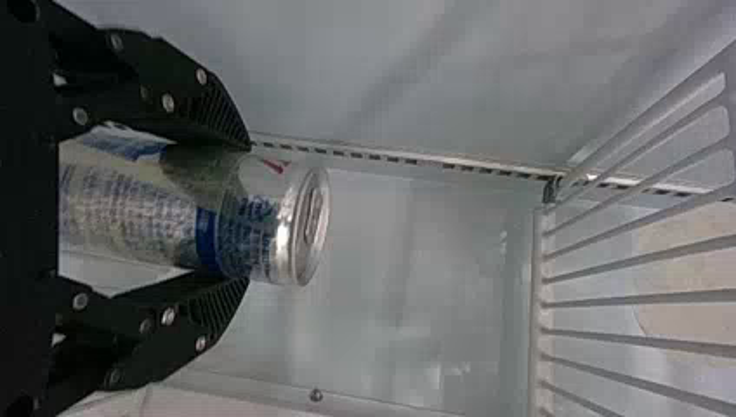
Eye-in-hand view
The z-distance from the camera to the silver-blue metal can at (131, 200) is 14.2 cm.
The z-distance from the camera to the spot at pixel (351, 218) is 31.4 cm.
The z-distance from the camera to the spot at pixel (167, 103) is 12.8 cm.
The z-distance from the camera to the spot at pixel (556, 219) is 27.6 cm.
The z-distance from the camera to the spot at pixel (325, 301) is 30.1 cm.
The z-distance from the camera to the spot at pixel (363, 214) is 31.5 cm.
